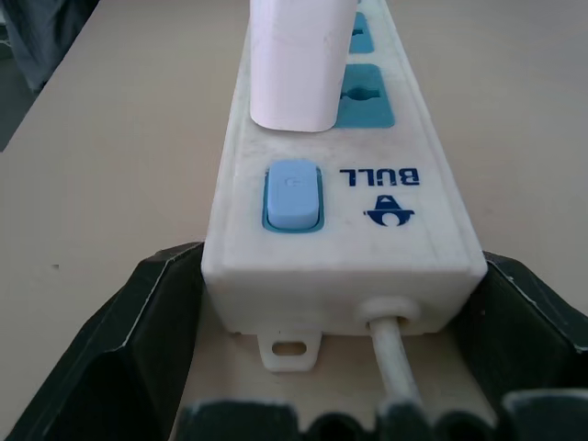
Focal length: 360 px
> What depth does the camera see the surface at 279,170 at?
0.083 m
> Determine whether the surface at 338,131 or the surface at 408,379 is closer to the camera.
the surface at 408,379
> Estimate the camera's range to the surface at 247,224.
0.076 m
> What's the spatial distance between the surface at 346,244 and the surface at 408,379?
0.030 m
> the depth at the surface at 295,115?
0.092 m
> Checking: how far is the surface at 332,360 from my camera right now?
0.091 m
> does the surface at 346,244 exceed 0.03 m in distance from the camera
(Y/N)
Y
